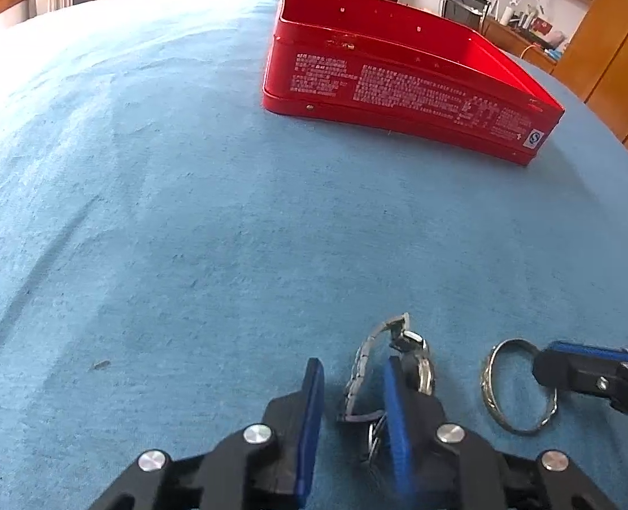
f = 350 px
[request] Which is the more distant of the point at [164, 196] and the point at [344, 493]?
[reply] The point at [164, 196]
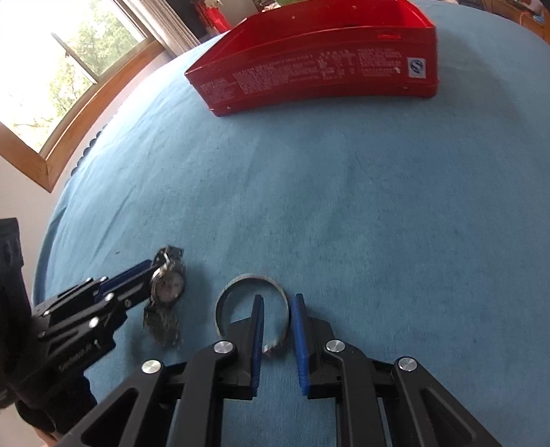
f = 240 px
[request] Which is the more distant of the point at [272, 100] and the point at [253, 230]?
[reply] The point at [272, 100]
